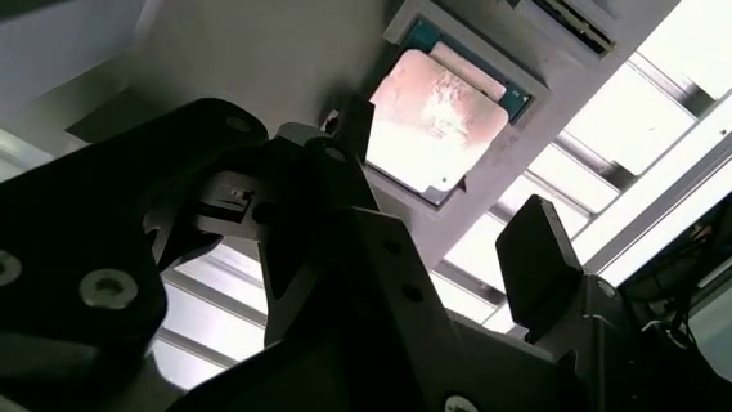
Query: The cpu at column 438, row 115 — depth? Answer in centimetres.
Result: The cpu at column 438, row 115 sits about 17.1 centimetres away.
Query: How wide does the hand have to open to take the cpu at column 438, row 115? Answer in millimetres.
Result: 43 millimetres or so.
